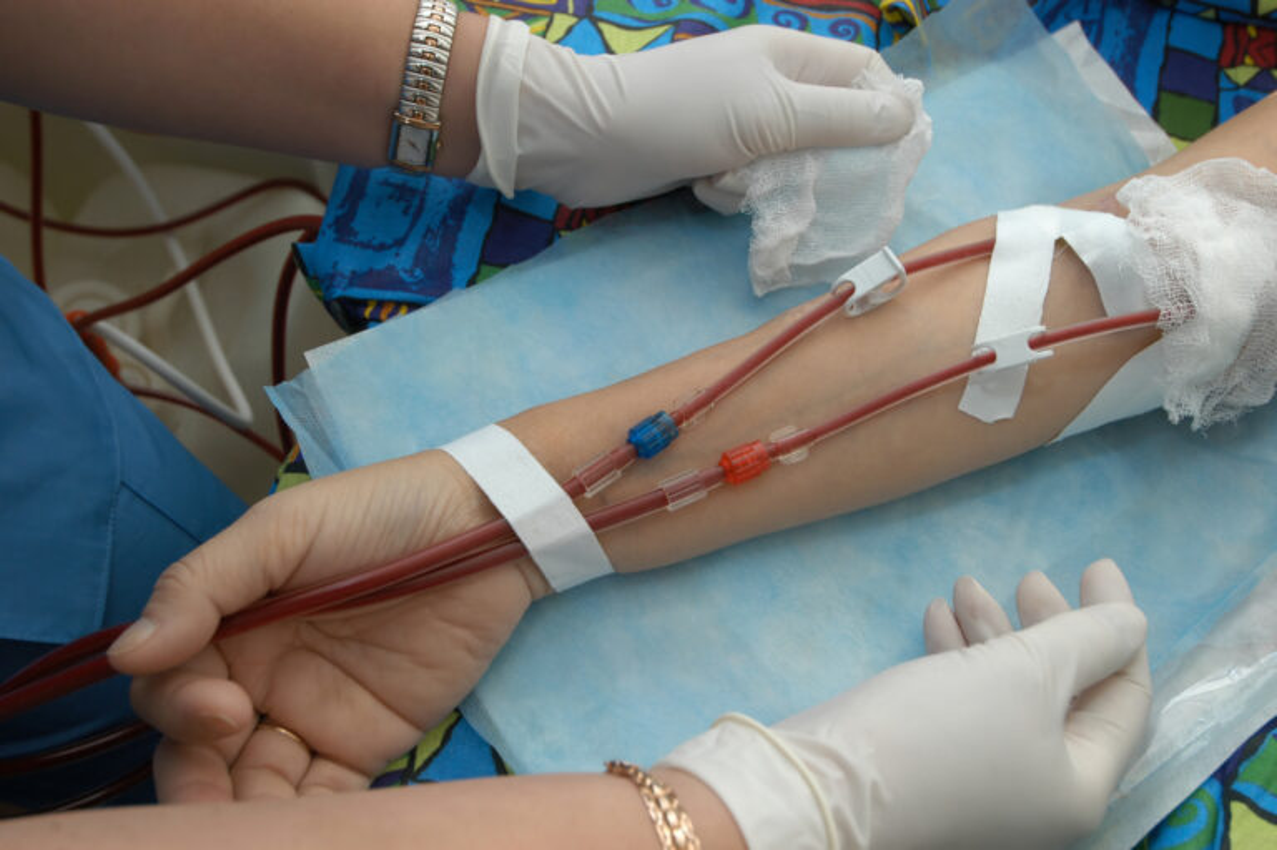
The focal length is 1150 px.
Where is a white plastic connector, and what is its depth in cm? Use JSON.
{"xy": [1013, 350], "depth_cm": 36.1}
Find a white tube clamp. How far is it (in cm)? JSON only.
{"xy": [873, 281], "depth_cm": 36.4}
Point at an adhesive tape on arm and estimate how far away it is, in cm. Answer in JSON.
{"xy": [532, 506], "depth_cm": 34.3}
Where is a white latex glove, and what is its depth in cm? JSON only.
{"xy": [665, 110], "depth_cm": 40.8}
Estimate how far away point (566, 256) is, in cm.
43.0
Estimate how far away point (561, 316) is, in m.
0.418
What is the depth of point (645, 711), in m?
0.359
